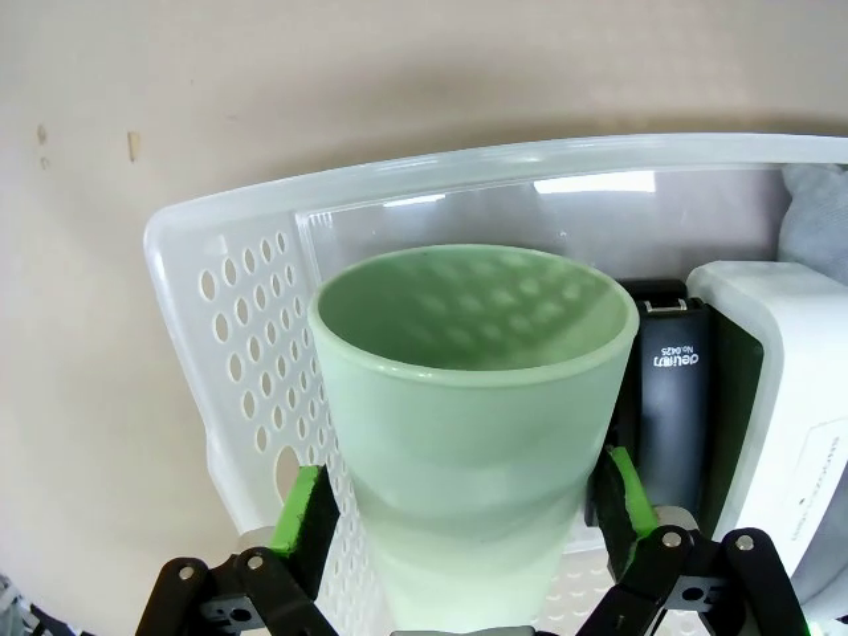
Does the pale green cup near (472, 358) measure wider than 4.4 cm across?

yes

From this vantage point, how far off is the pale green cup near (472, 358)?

140 mm

